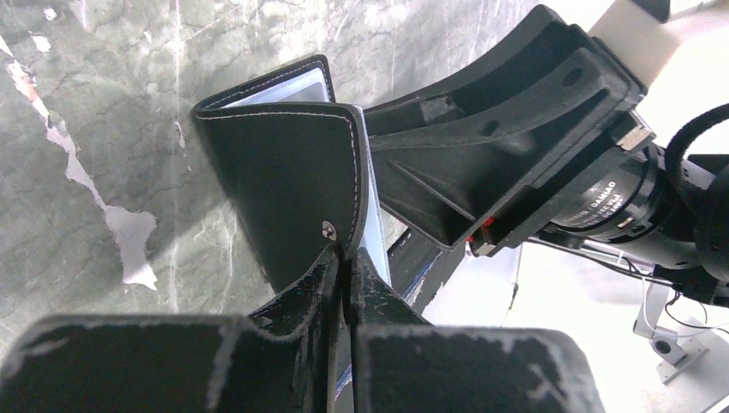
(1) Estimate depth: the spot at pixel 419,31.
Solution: roughly 27.3cm
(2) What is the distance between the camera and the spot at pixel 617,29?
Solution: roughly 15.3cm
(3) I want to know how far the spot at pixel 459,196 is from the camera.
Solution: roughly 17.4cm
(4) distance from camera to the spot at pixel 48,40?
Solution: roughly 10.7cm
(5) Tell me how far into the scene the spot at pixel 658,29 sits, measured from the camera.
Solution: roughly 14.4cm
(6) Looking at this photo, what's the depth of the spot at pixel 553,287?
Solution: roughly 95.2cm
